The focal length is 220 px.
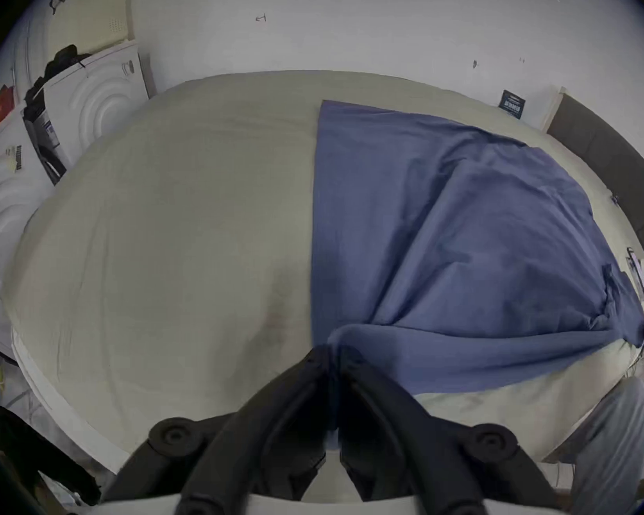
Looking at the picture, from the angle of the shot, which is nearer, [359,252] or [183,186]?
[359,252]

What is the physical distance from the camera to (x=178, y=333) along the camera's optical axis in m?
0.137

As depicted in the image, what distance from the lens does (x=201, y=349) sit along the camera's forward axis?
0.132 metres

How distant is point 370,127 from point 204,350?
340 millimetres

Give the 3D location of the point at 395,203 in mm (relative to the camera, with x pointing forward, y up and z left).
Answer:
(199, 52, -70)

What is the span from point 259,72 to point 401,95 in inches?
26.34

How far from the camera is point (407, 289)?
14.7 centimetres

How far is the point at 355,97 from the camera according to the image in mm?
417

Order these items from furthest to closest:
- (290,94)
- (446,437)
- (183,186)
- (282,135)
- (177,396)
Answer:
1. (290,94)
2. (282,135)
3. (183,186)
4. (177,396)
5. (446,437)

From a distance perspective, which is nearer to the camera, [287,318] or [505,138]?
[287,318]

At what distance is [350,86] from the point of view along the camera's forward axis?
496 millimetres

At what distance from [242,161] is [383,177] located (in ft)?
0.554

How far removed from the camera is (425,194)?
204 mm

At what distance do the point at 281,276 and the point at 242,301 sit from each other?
3.4 cm

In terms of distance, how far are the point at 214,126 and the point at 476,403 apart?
1.630ft

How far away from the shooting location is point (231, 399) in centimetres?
11.8

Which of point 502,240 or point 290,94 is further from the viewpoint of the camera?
point 290,94

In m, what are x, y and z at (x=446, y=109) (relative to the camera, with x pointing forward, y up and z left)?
(0.442, 0.397, -0.325)

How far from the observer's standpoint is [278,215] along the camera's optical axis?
0.196 meters

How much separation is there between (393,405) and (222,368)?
0.380ft

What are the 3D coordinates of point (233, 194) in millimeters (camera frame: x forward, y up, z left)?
(212, 65, 92)

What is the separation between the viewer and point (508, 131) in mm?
439

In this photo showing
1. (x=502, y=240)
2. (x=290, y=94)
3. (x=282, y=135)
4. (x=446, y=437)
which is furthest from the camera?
(x=290, y=94)
